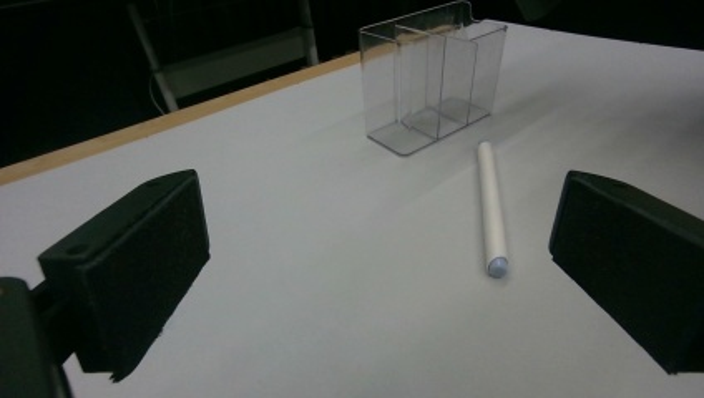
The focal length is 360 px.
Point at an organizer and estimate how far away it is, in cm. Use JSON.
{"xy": [430, 50], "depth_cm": 29.1}
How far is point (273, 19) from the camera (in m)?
1.849
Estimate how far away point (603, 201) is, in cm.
7.4
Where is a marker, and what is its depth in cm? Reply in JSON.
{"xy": [495, 234], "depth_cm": 22.6}
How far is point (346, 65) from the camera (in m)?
0.599
